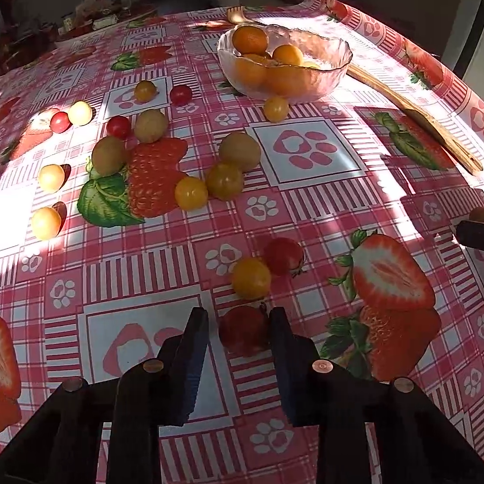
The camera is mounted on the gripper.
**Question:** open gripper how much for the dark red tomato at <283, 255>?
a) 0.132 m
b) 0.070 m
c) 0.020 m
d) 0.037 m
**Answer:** c)

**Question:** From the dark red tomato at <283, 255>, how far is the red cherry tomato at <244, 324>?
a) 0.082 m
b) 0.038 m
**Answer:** b)

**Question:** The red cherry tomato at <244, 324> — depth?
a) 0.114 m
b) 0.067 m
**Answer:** a)

